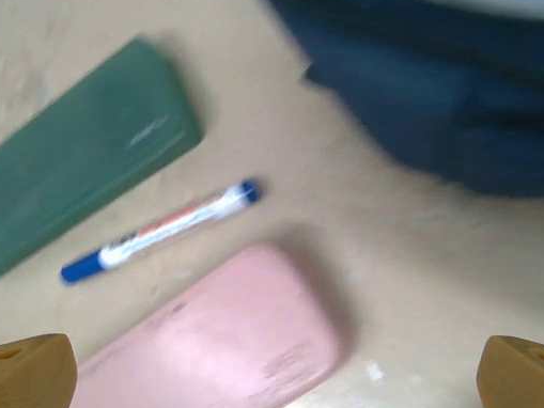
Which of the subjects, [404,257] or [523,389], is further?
[404,257]

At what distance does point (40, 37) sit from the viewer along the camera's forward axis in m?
0.312

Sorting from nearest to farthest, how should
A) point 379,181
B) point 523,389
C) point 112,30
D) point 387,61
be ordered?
point 523,389, point 387,61, point 379,181, point 112,30

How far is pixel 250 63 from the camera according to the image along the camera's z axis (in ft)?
0.792

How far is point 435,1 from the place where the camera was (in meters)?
0.207

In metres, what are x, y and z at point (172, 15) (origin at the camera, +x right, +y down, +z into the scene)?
(-0.063, -0.120, 0.268)

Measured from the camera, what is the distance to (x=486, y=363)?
91mm

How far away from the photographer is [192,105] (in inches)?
9.90

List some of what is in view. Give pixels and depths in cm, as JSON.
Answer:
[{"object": "pen", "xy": [158, 230], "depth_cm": 23.8}]

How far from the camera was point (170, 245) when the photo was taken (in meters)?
0.244

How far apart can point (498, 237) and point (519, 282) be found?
0.020 m

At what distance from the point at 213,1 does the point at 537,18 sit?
0.175m

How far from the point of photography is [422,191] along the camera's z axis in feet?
0.648

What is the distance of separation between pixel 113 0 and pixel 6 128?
0.124 metres

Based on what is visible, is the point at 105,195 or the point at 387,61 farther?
the point at 105,195

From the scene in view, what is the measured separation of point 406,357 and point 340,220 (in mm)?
70

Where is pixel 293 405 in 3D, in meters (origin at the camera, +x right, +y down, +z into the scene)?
(0.011, 0.099, 0.206)

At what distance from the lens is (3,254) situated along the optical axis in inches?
10.59
